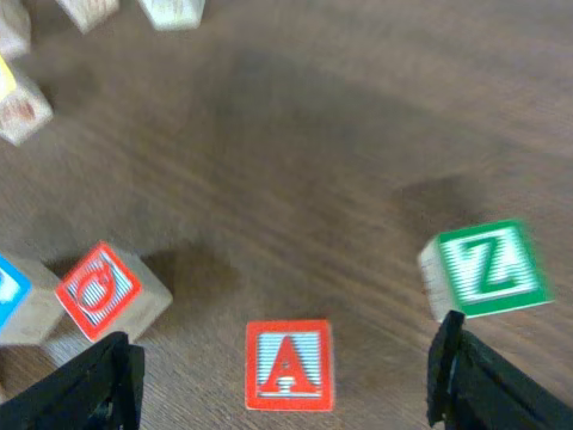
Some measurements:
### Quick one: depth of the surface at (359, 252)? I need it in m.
Estimated at 0.179 meters.

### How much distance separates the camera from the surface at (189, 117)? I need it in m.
Around 0.217 meters.

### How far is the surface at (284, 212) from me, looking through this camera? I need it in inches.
The camera is 7.5 inches from the surface at (284, 212).

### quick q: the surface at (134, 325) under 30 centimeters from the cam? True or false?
true

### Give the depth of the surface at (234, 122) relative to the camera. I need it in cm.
It's about 21.1 centimeters away.

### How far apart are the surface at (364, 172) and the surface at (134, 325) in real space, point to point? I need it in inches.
I get 5.1 inches.

